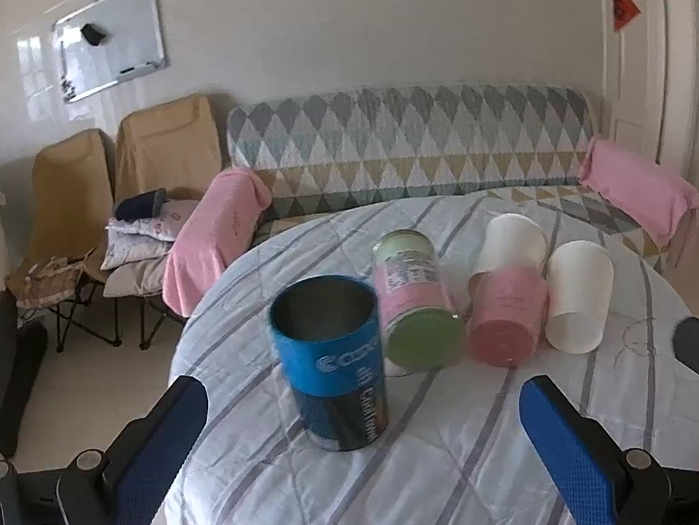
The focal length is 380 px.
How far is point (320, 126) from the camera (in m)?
1.346
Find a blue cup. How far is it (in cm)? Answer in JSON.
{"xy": [331, 367], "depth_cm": 19.8}
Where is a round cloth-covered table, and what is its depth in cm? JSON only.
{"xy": [431, 511], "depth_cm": 19.6}
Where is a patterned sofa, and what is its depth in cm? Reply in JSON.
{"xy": [413, 154], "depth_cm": 138.8}
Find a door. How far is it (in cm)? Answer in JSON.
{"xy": [640, 37], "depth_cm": 171.5}
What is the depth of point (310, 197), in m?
1.408
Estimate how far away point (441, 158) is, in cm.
140.0
